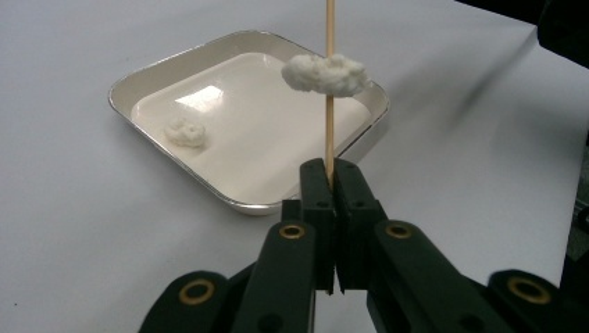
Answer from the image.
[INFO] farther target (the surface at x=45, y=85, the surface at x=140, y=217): The surface at x=45, y=85.
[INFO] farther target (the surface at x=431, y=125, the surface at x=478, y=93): The surface at x=478, y=93.
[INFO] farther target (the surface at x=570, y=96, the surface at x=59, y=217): The surface at x=570, y=96.
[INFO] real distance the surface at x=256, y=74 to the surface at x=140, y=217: 148 mm.
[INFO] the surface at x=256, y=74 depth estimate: 249 mm.
